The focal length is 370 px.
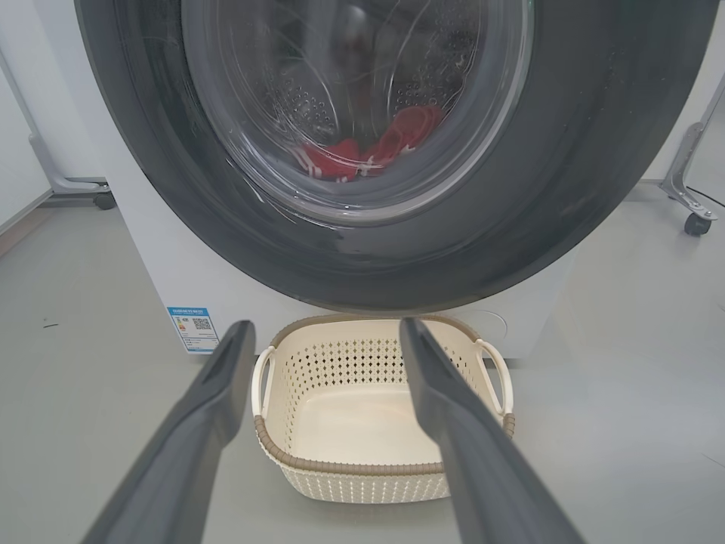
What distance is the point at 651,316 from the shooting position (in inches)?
28.09

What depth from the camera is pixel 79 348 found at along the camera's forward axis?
1.872 feet

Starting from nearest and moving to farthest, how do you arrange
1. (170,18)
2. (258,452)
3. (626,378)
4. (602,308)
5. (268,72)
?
1. (170,18)
2. (268,72)
3. (258,452)
4. (626,378)
5. (602,308)

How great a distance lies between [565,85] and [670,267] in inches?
28.05

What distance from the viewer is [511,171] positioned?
377 mm

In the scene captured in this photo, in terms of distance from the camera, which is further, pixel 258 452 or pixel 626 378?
pixel 626 378

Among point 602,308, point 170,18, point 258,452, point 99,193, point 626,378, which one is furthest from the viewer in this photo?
point 99,193

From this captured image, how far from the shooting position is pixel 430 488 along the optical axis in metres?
0.408

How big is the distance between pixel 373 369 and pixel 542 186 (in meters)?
0.340

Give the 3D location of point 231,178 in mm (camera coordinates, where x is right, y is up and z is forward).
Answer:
(-146, 106, 404)

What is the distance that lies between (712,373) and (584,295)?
0.221 m

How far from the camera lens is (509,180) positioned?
38.0cm

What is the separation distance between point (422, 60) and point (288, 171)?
0.589ft

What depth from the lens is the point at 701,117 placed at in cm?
97.2

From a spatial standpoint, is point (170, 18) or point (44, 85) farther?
point (44, 85)

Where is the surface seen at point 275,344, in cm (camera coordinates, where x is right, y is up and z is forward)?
(-11.8, -9.8, 48.9)

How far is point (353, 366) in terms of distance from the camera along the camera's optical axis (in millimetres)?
563

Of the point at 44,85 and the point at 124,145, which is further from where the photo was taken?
the point at 44,85

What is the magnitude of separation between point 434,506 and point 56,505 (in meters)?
0.466

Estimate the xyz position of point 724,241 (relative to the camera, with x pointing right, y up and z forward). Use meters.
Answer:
(0.854, 0.072, 0.925)

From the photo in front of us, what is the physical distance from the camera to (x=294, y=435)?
493 millimetres

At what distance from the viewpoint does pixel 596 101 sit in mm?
331

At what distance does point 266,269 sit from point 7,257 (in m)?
0.756
